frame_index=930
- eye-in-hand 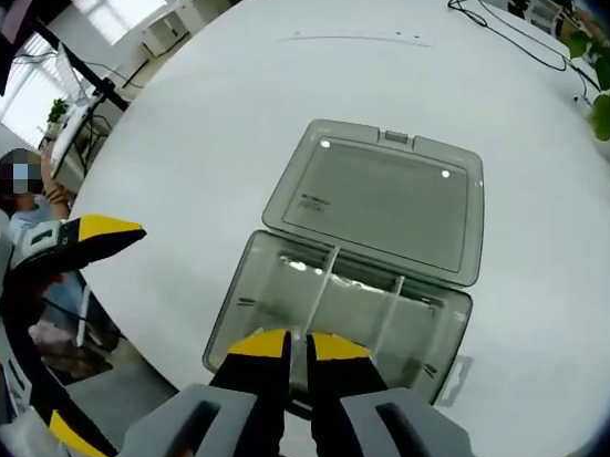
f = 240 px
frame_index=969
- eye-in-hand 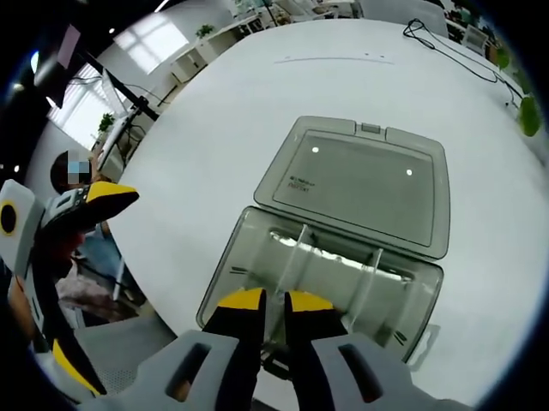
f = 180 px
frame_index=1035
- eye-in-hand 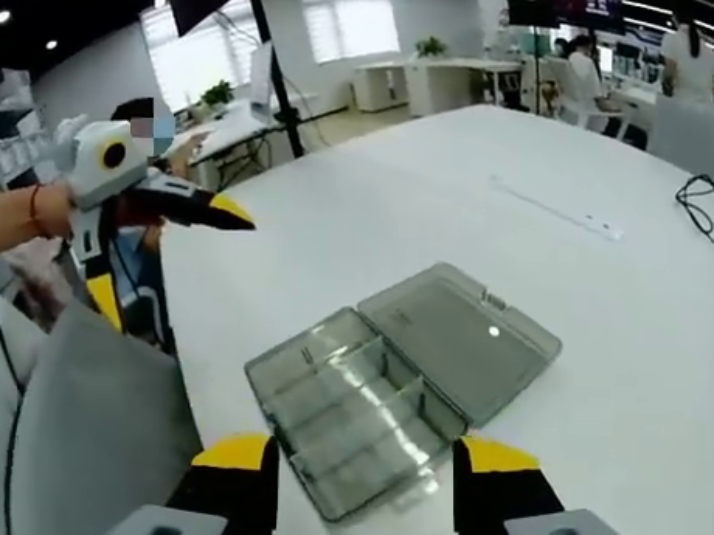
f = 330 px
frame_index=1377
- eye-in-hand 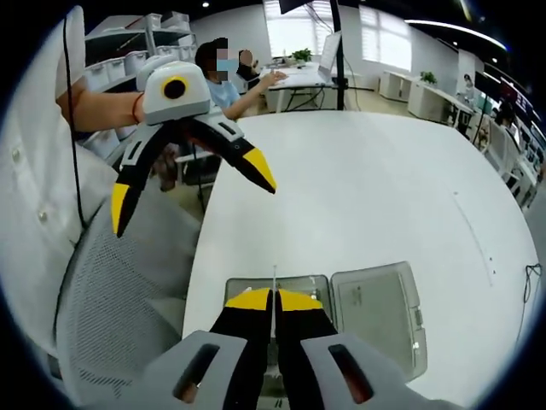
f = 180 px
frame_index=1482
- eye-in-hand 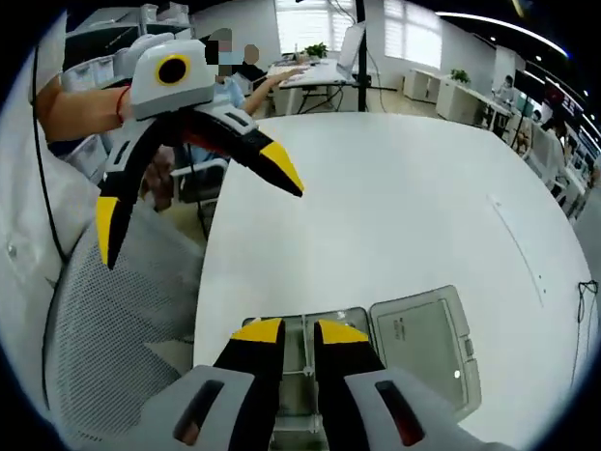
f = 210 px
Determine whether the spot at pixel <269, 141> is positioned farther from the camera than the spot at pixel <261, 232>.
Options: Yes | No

No

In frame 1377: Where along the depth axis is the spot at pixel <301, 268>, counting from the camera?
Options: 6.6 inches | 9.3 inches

9.3 inches

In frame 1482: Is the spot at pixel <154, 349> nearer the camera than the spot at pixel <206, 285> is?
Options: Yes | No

Yes

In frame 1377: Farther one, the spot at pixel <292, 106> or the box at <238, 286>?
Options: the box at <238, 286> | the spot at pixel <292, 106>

the spot at pixel <292, 106>

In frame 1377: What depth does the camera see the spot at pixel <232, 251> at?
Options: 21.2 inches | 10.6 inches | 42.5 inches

10.6 inches

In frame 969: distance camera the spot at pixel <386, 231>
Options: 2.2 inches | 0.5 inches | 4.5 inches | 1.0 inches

4.5 inches

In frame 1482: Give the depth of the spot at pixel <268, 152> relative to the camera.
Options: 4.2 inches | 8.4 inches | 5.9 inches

5.9 inches

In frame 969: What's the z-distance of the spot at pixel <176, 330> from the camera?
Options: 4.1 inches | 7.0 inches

7.0 inches

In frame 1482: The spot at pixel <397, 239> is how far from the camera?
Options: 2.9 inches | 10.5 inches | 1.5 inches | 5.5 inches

10.5 inches

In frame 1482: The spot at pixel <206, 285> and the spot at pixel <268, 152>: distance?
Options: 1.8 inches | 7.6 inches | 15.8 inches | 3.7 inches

7.6 inches

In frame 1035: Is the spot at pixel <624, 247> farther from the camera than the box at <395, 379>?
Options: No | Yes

Yes

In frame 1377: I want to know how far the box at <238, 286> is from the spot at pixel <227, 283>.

0.5 inches.

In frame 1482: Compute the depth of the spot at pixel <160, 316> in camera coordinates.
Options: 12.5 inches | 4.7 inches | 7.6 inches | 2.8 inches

7.6 inches

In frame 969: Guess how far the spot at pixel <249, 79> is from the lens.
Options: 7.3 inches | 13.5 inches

13.5 inches

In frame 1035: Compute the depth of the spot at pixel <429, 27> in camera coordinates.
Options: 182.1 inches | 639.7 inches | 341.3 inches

182.1 inches

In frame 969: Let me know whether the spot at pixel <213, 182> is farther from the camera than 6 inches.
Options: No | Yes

Yes

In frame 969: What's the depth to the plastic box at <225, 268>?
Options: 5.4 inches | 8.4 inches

5.4 inches

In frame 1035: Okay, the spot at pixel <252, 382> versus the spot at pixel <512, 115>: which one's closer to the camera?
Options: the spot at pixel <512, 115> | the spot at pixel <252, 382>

the spot at pixel <252, 382>

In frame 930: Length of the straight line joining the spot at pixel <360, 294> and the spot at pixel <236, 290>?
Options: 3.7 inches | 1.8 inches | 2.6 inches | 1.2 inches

3.7 inches

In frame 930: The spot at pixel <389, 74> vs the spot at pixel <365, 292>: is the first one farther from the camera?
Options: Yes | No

Yes

